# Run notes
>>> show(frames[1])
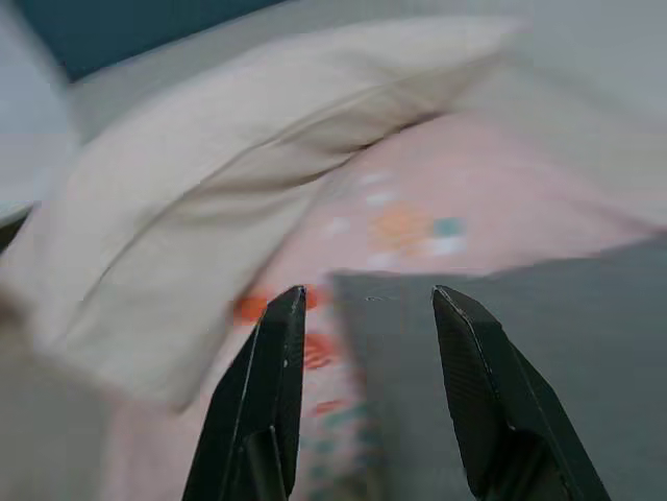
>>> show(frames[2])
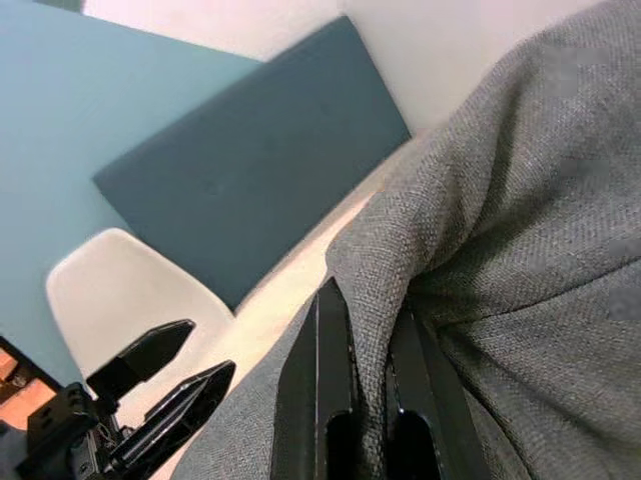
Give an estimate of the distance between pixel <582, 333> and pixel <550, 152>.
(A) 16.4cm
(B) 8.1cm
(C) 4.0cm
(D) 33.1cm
(C)
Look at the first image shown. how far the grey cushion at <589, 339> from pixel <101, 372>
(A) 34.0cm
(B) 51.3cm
(A)
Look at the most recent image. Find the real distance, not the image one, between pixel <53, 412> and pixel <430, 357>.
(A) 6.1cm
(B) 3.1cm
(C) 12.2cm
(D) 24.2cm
(D)
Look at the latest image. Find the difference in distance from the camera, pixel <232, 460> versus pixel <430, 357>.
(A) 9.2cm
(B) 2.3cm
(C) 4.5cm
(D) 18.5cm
(B)
